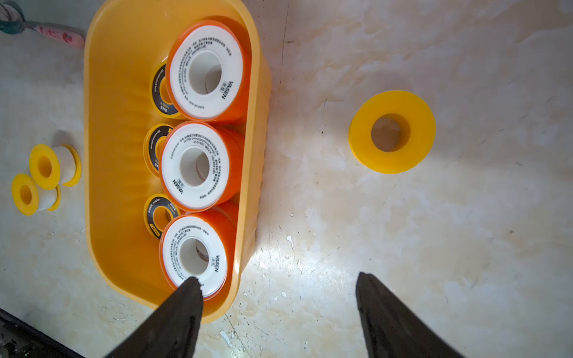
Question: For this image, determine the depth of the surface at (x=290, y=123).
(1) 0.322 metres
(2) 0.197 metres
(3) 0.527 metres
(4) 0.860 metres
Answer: 2

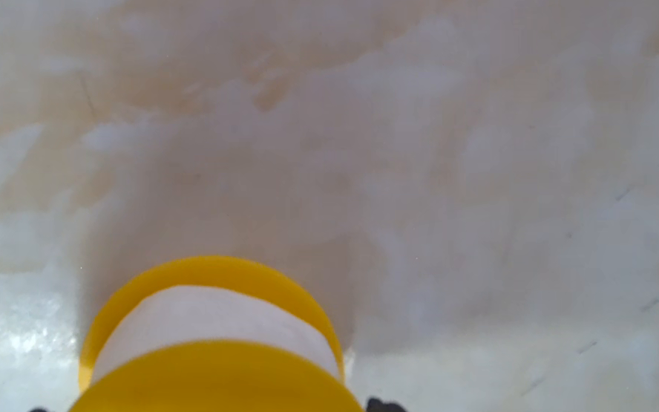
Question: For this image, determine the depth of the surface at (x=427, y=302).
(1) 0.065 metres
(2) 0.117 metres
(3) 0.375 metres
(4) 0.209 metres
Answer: 2

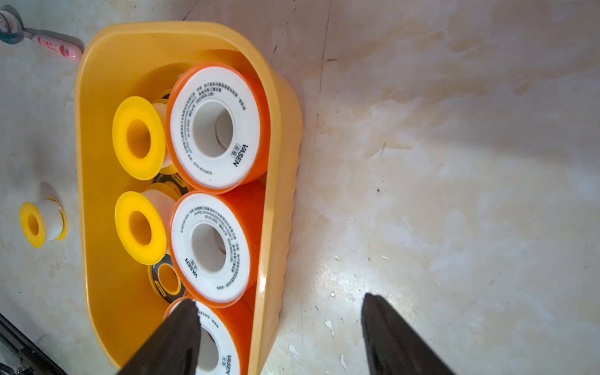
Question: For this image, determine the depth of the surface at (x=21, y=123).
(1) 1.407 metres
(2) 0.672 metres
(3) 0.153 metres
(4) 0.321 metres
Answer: 4

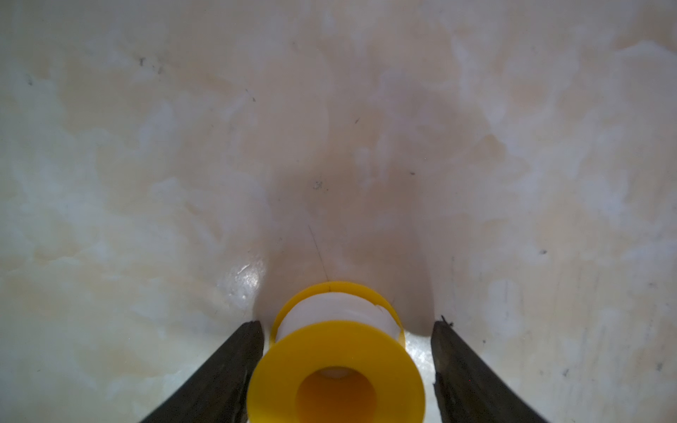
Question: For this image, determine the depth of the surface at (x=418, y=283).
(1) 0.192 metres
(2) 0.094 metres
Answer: 2

